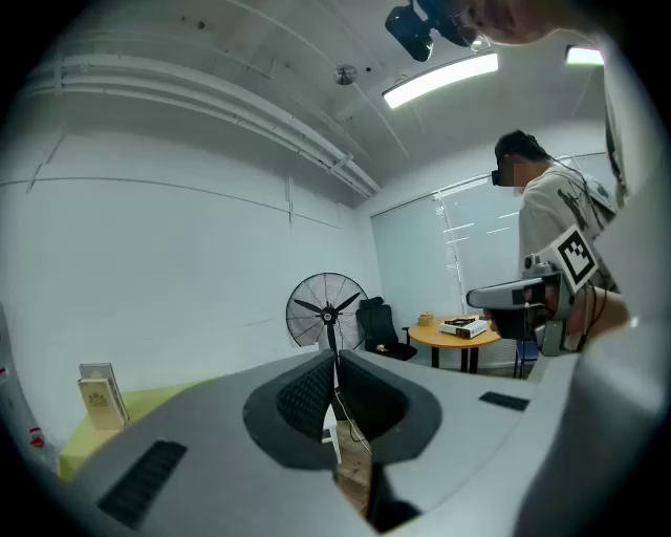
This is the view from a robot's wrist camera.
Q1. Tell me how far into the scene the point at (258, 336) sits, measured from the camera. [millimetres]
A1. 1184 millimetres

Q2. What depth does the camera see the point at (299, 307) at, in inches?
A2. 56.7 inches

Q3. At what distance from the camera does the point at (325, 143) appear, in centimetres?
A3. 142.8 centimetres

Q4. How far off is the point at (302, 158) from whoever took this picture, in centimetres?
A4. 203.7 centimetres

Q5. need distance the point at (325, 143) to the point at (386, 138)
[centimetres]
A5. 169.1 centimetres

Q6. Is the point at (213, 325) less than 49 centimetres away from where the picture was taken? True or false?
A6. False

